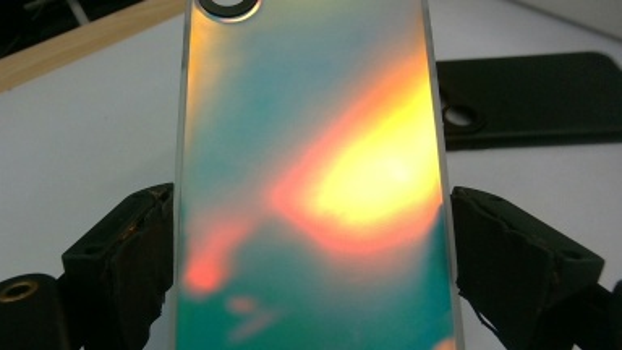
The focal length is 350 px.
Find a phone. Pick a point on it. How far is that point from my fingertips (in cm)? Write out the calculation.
Where the fingertips would meet: pixel (308, 218), depth ≈ 11.4 cm
Phone: pixel (315, 300), depth ≈ 7.8 cm
Forward = object depth - fingertip depth = 7.8 - 11.4 = -3.6 cm
Right of the fingertips ≈ -0.2 cm
Down from the fingertips ≈ 1.6 cm
Total distance = sqrt(forward^2 + right^2 + down^2) = sqrt((-3.6)^2 + (-0.2)^2 + 1.6^2) = 3.9 cm
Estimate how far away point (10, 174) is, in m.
0.236
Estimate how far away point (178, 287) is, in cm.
7.8
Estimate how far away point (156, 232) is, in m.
0.078
